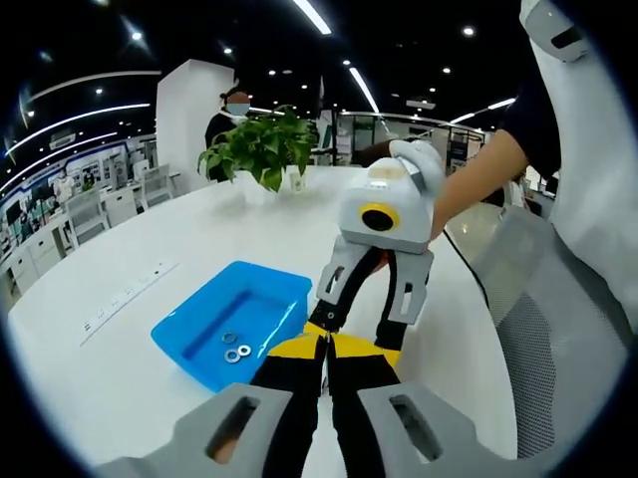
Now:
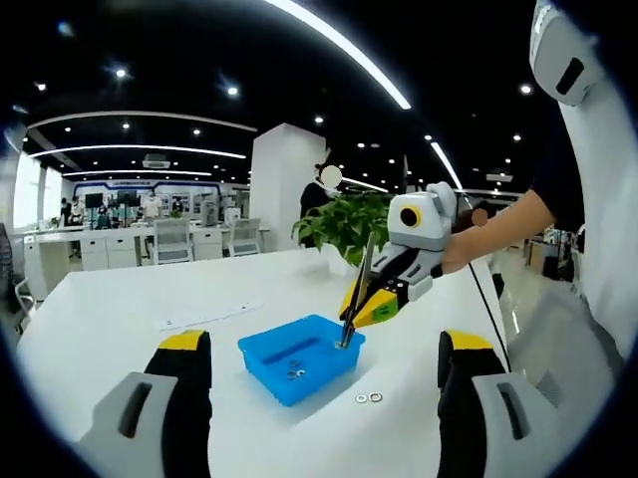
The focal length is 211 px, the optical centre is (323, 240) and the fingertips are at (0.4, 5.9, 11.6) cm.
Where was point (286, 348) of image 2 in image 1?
[213, 319]
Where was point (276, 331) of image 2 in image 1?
[194, 299]
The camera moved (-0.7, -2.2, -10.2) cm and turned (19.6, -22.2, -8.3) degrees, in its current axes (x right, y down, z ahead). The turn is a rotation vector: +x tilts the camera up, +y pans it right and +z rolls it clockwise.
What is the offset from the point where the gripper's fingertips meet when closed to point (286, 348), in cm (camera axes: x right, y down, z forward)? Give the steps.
Same point in image 1: (213, 319)
Lens distortion: too large to triangulate
Depth by eye ≈ 33.2 cm
Right of the camera ≈ -6.4 cm
Down from the camera ≈ 19.0 cm
Offset = (right, down, depth) - fingertips = (-6.4, 19.0, 33.2) - (0.4, 5.9, 11.6) = (-6.8, 13.1, 21.6) cm
Between the fingers? no
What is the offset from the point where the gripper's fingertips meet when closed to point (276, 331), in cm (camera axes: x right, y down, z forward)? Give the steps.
Same point in image 1: (194, 299)
Lens distortion: too large to triangulate
Depth by eye ≈ 32.1 cm
Right of the camera ≈ -7.7 cm
Down from the camera ≈ 15.2 cm
Offset = (right, down, depth) - fingertips = (-7.7, 15.2, 32.1) - (0.4, 5.9, 11.6) = (-8.1, 9.3, 20.5) cm
Between the fingers? no
